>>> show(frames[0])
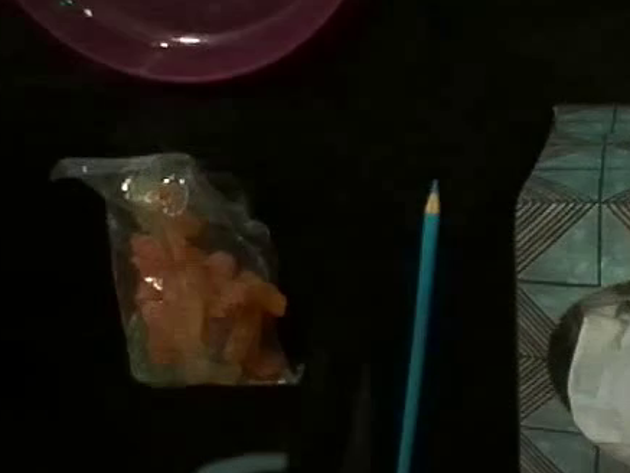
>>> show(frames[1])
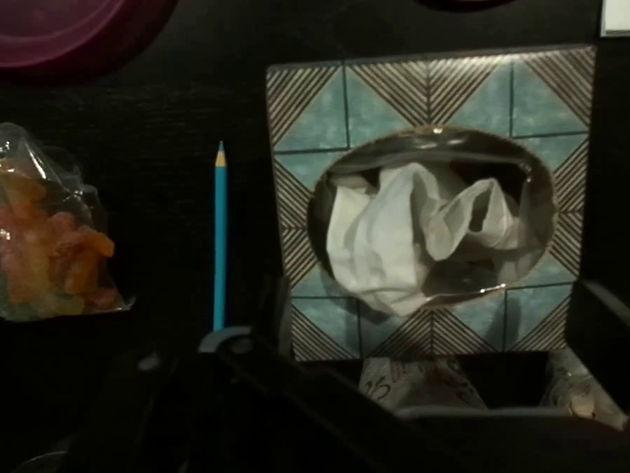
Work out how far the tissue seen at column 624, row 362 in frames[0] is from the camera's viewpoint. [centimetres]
31.6
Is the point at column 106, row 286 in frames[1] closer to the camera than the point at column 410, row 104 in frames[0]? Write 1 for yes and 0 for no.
1
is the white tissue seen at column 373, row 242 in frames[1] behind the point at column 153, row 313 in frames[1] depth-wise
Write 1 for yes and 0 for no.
0
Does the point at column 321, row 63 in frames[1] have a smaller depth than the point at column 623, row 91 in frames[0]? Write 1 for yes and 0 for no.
1
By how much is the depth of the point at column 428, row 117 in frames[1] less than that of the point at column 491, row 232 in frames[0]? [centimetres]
30.2
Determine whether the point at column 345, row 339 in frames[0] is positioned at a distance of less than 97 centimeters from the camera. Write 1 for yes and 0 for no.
1
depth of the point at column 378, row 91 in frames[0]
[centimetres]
46.9
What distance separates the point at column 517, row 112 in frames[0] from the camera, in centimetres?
45.4
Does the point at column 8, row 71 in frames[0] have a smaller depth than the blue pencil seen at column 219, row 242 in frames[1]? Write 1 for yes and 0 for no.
0
